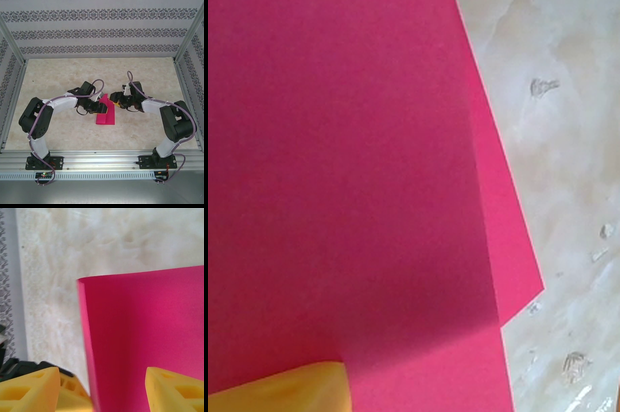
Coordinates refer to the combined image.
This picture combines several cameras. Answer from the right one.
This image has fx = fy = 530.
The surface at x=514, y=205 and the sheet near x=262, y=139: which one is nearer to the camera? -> the sheet near x=262, y=139
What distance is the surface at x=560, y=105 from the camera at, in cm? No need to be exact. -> around 18cm
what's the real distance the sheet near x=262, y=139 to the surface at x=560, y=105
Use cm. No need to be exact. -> around 13cm
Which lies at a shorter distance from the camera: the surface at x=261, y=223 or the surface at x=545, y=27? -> the surface at x=261, y=223
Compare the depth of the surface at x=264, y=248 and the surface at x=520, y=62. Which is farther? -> the surface at x=520, y=62
